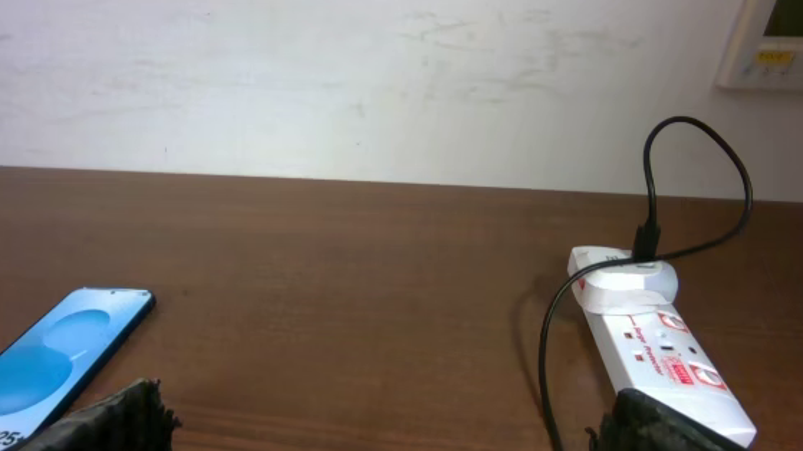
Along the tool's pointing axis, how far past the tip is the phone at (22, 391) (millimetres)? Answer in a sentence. The along-axis distance from the fingertips to the phone at (22, 391) works out to 157 millimetres.
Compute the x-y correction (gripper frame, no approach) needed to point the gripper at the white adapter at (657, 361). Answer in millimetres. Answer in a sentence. Aligning the claw with the white adapter at (657, 361) in the gripper's frame takes 175 millimetres to the right and 130 millimetres down.
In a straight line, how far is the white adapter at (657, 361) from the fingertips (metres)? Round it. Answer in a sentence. The straight-line distance between the gripper tips and the white adapter at (657, 361) is 0.28 metres.
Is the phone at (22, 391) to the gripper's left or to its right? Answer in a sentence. With the gripper as reference, the phone at (22, 391) sits to the left.
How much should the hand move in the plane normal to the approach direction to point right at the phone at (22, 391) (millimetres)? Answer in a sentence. To line the gripper up with the phone at (22, 391) in its own frame, it should move 239 millimetres to the left and 144 millimetres down.
